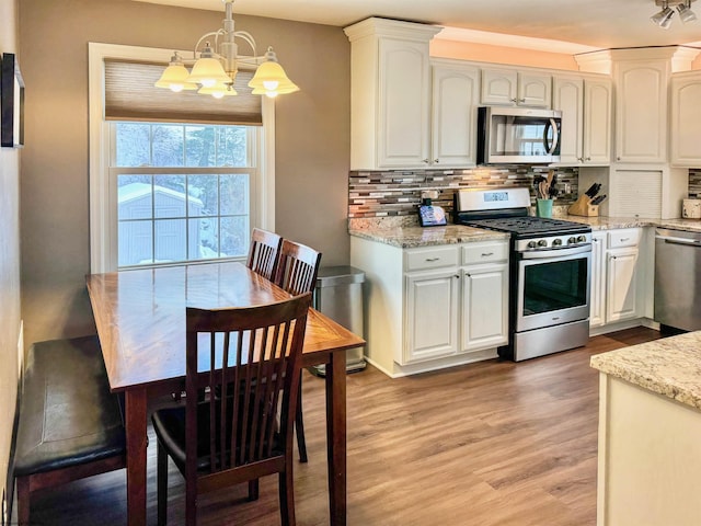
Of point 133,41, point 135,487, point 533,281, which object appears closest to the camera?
point 135,487

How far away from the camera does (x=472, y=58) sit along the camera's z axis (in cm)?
480

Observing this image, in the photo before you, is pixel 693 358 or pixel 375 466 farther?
pixel 375 466

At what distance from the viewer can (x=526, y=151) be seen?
4512 mm

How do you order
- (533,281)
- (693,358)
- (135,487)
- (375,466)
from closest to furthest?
(693,358), (135,487), (375,466), (533,281)

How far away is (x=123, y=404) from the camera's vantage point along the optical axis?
7.72 feet

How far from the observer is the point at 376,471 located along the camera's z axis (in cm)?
269

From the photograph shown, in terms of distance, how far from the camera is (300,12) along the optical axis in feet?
12.2

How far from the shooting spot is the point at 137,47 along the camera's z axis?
345 centimetres

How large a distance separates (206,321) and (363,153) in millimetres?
2612

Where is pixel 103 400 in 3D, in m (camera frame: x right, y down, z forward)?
(-0.97, 0.54, 2.24)

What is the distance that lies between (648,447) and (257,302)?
1.77 metres

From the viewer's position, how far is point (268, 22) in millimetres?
3867

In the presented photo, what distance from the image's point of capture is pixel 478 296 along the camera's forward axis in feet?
13.2

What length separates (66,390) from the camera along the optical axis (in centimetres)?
234

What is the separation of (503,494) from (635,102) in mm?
3849

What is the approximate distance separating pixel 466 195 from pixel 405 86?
108 centimetres

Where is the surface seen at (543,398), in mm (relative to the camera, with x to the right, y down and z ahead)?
(1199, 839, 3551)

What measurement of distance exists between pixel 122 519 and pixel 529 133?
3.81 m

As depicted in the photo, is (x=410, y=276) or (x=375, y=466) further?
(x=410, y=276)

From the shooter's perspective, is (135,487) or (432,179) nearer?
(135,487)

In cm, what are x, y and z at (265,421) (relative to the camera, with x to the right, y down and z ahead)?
(-29, 55, 198)

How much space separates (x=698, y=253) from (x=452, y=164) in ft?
6.71
